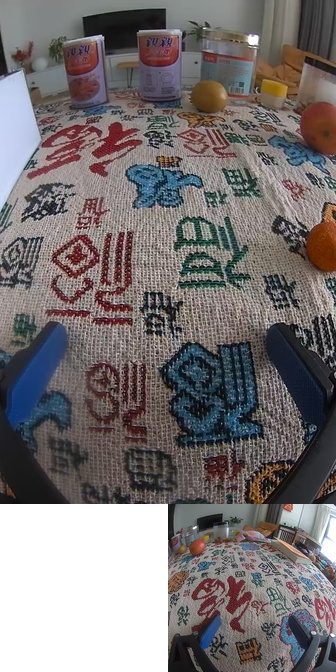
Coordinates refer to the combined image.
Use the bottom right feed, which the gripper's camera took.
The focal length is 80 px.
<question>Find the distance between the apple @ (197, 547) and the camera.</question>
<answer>around 21.4 cm</answer>
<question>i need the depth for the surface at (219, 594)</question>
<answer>around 14.1 cm</answer>
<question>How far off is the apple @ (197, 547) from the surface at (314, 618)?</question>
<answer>around 41.0 cm</answer>
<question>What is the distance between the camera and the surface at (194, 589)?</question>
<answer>around 14.1 cm</answer>
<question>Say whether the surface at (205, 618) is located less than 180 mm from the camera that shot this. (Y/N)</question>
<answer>Y</answer>
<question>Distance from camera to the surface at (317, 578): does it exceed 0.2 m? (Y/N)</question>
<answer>Y</answer>
